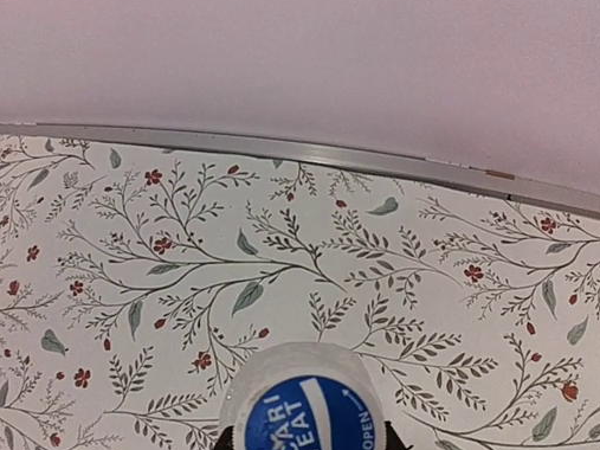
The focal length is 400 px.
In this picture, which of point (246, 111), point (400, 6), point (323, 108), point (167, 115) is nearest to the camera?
point (400, 6)

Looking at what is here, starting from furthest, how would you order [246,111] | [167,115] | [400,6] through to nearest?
[167,115] > [246,111] > [400,6]

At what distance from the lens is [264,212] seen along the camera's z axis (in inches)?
13.41

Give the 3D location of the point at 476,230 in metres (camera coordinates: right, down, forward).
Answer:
(0.149, 0.004, 0.320)

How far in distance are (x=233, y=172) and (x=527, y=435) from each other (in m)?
0.330

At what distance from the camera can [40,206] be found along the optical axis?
1.196ft

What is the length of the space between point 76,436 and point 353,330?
0.238m

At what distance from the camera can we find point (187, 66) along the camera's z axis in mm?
325

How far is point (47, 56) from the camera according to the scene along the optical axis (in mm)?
332

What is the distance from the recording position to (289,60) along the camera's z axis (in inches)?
11.88

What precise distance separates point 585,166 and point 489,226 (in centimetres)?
12.2

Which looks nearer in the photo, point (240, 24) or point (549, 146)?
point (240, 24)

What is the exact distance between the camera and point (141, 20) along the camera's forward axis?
0.284 m

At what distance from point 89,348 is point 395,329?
0.247 metres

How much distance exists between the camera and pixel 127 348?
11.46 inches

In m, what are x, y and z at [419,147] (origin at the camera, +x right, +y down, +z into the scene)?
(0.110, -0.072, 0.358)

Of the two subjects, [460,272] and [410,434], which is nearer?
[410,434]

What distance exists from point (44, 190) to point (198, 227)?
0.644 feet

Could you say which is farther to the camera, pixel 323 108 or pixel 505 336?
pixel 323 108

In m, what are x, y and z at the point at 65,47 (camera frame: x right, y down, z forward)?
(-0.226, -0.172, 0.320)

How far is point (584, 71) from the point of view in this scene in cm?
23.2

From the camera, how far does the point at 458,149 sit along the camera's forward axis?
347mm

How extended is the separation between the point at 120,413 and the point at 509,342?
30.6cm
